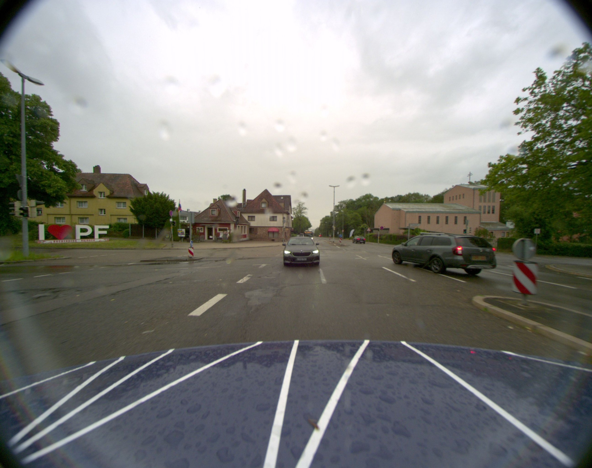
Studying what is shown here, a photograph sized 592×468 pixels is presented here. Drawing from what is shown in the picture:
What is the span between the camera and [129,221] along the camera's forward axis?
3470 cm

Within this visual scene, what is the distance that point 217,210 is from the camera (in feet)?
115

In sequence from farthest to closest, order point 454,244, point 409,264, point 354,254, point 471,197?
1. point 471,197
2. point 354,254
3. point 409,264
4. point 454,244

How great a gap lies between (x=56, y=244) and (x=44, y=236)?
1.93 meters

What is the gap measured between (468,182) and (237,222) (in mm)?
73821

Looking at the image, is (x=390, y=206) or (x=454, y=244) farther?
(x=390, y=206)

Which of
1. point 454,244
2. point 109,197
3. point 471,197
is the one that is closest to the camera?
point 454,244

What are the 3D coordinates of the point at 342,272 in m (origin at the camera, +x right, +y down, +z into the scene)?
(1.96, 1.55, 9.00)

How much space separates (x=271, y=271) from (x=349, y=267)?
3701 mm

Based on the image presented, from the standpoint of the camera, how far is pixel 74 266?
1072cm

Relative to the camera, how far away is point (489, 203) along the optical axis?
60.9m

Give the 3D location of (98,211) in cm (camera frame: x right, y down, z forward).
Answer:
(-3271, -406, 3423)

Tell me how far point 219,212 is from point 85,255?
21.2 metres

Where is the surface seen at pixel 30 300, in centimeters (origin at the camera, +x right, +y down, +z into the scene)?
(-698, 167, 543)

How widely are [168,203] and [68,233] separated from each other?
10.5 m

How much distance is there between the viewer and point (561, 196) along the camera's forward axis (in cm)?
1275

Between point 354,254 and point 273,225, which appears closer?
point 354,254

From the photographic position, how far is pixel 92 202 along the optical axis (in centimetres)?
3410

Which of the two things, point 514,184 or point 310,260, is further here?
point 514,184

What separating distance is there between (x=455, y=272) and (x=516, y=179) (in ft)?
32.4

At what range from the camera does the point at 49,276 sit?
849 centimetres

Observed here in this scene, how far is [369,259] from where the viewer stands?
1271 centimetres

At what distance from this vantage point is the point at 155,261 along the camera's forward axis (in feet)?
41.5
